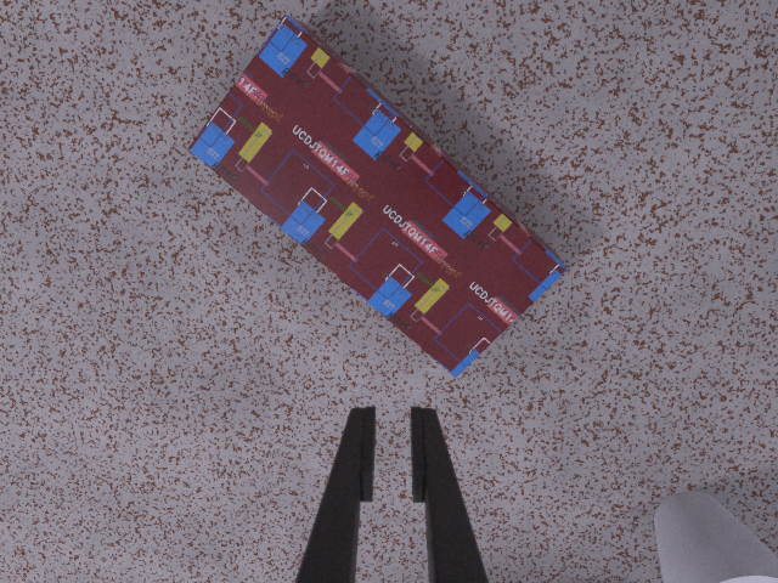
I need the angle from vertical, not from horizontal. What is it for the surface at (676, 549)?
9 deg
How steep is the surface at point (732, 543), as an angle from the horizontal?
82 deg
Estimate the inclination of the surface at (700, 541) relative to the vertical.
8 deg
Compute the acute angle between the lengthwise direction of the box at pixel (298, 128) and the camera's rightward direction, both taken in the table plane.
41 deg
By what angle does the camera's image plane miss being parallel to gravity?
72 deg
